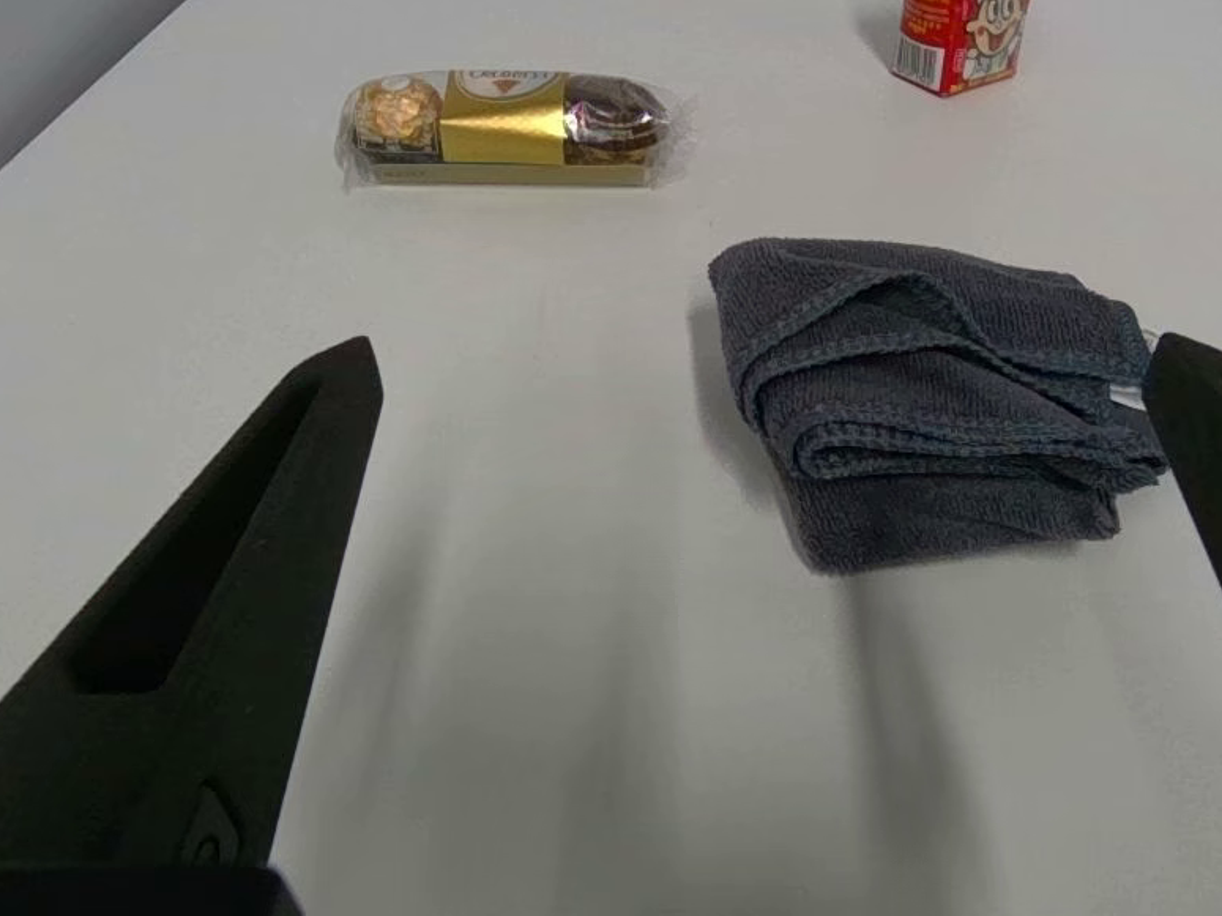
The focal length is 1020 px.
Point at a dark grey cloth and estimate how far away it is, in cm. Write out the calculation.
Position in the image: (926, 363)
Opposite edges: (920, 246), (962, 552)
Apparent size = sqrt((962 - 920)**2 + (552 - 246)**2) = 309 px
True size ~ 7.8 cm
Distance = focal length * true size / apparent size = 1020 * 7.8 / 309 = 25.7 cm
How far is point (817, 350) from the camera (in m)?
0.236
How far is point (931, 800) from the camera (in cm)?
19.8
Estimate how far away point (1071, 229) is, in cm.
36.0
